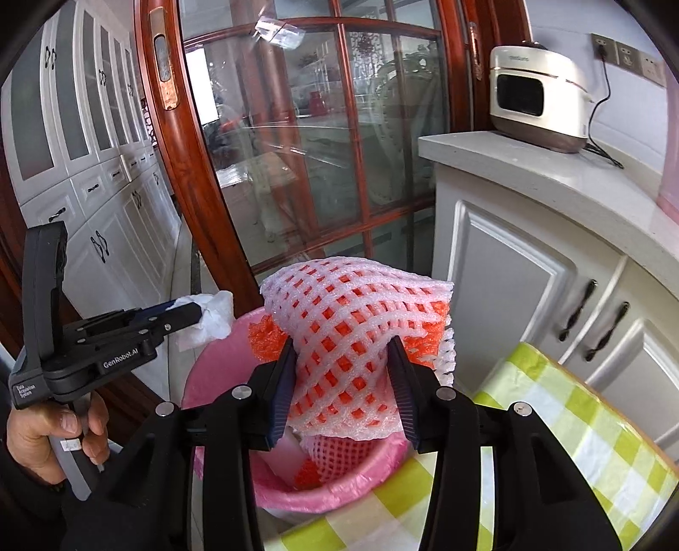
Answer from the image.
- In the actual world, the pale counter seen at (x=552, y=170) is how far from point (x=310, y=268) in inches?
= 14.8
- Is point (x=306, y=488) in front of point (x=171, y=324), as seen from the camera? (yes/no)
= no
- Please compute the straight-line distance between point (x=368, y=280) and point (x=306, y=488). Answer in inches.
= 11.5
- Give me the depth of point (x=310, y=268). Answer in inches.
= 4.8
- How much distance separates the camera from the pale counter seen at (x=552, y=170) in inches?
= 10.1
